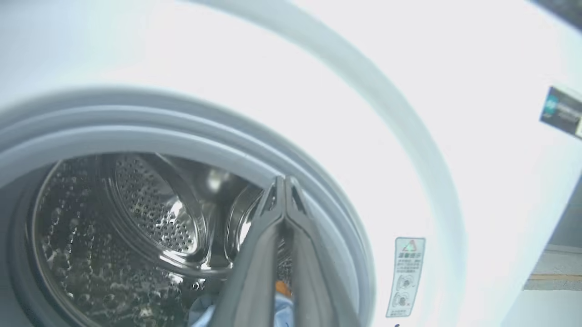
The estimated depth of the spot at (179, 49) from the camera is 144 mm.
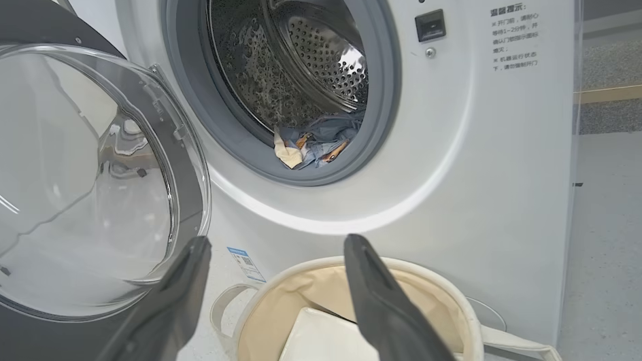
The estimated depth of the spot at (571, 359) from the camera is 492 mm.
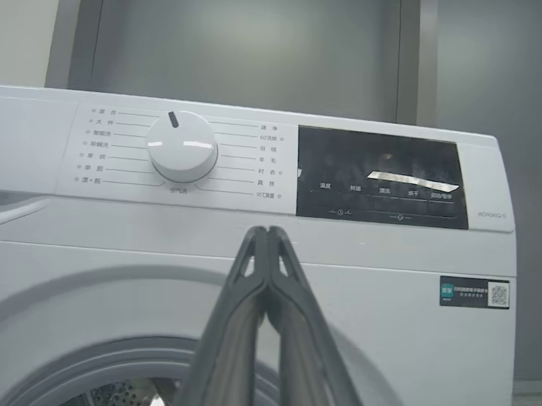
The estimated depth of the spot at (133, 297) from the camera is 242 mm.
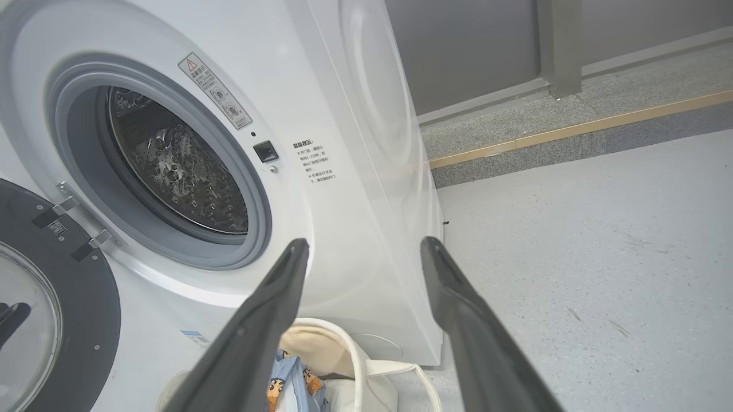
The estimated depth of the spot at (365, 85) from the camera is 356 mm.
